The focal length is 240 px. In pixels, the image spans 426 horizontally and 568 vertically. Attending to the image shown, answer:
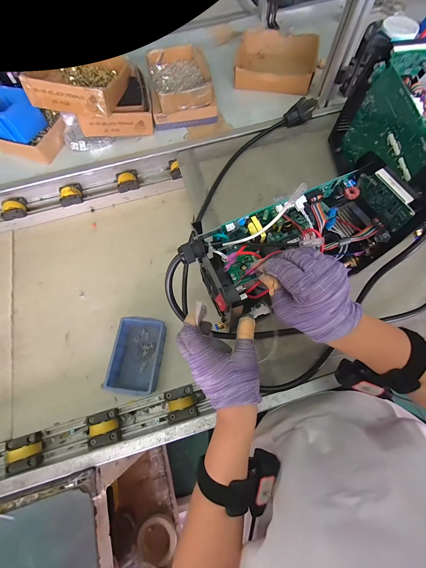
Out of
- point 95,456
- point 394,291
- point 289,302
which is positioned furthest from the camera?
point 394,291

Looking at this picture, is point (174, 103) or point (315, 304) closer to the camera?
point (315, 304)

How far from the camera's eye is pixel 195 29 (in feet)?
2.650

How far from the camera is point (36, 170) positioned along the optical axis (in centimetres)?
60.9

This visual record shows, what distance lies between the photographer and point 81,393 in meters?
0.494

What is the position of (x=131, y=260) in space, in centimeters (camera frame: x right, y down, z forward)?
(-20.6, -5.9, 60.0)

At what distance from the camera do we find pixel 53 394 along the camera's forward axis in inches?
19.47

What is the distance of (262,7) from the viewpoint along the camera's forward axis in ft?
2.652

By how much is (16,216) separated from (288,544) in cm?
79.0

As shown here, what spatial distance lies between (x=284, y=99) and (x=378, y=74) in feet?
0.893

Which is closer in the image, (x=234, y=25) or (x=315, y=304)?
(x=315, y=304)

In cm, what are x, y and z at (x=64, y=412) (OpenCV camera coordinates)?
(-30.1, 26.0, 48.3)

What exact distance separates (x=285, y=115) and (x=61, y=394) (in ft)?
2.780

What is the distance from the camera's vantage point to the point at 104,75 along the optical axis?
62.2cm

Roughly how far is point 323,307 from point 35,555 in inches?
21.47

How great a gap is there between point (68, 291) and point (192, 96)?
22.28 inches

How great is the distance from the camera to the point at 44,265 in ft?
1.961

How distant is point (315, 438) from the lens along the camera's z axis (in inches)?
12.73

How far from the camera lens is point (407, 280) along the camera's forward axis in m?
0.462

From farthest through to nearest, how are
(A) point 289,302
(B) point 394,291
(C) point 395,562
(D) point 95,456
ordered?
1. (B) point 394,291
2. (D) point 95,456
3. (A) point 289,302
4. (C) point 395,562

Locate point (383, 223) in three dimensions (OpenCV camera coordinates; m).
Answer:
(0.254, -0.091, 0.356)

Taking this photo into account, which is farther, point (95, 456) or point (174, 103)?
point (174, 103)

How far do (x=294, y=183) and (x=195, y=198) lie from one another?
23.6 cm
